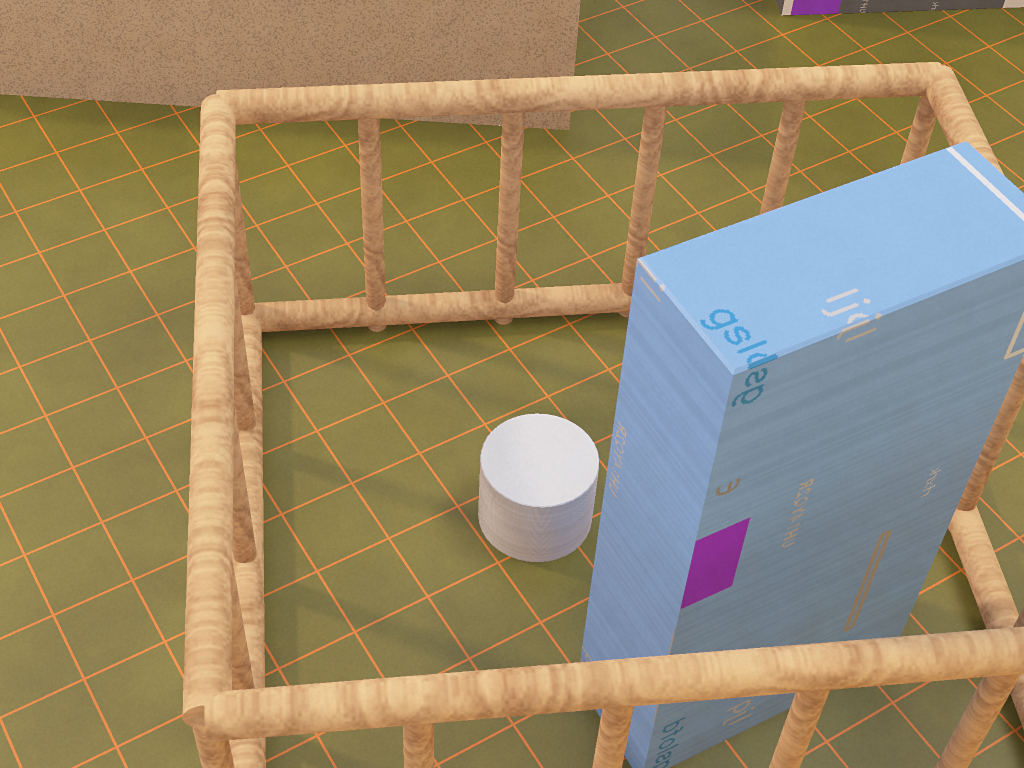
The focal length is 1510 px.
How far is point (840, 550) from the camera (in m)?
0.408
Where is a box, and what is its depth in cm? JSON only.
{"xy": [801, 425], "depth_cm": 34.7}
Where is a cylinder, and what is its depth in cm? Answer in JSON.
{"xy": [537, 487], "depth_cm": 48.9}
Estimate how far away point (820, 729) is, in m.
0.471
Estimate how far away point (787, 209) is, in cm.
35.0
